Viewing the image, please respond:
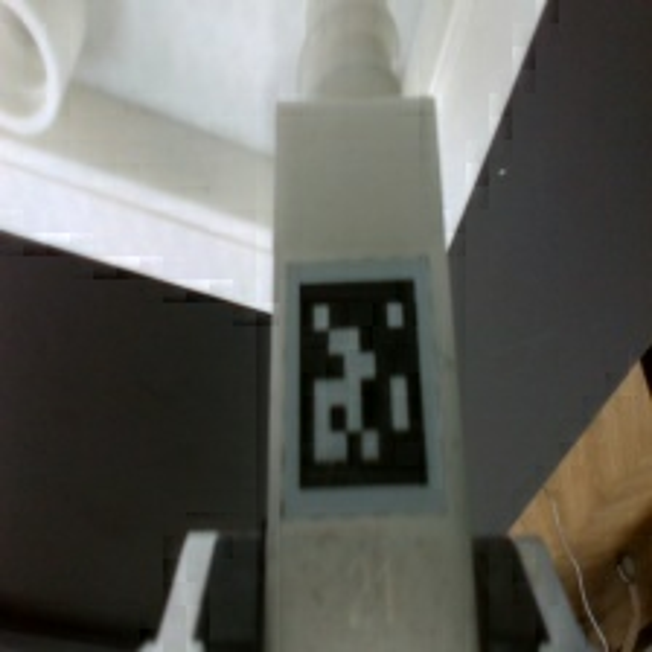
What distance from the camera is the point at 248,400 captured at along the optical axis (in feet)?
0.906

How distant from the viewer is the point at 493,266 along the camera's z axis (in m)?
0.229

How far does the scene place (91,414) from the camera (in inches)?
11.02

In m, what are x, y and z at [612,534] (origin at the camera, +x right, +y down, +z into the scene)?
(1.262, 0.537, 2.064)

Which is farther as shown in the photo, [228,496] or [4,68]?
[228,496]

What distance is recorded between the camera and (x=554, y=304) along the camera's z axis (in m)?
0.243

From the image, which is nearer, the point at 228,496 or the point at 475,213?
the point at 475,213

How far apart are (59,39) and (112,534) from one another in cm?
25.9

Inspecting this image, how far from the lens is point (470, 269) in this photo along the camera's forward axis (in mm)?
230

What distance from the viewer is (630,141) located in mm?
197

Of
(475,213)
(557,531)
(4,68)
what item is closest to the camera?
(4,68)

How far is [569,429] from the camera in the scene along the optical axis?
0.294m

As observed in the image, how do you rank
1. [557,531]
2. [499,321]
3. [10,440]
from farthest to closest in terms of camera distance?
[557,531]
[10,440]
[499,321]

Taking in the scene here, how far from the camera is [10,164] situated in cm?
16.3

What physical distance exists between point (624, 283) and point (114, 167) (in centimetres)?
23.9

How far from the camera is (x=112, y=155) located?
0.544ft

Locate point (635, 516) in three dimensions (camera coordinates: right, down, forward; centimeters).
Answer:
(132.9, 48.0, 200.4)

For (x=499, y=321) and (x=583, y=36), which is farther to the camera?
(x=499, y=321)

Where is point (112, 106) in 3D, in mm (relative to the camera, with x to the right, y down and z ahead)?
(-83, -46, 175)

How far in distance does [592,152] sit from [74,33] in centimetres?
20.5

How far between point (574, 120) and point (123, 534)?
33.2cm

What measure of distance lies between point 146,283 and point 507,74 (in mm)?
174

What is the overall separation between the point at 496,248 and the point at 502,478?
0.133 meters
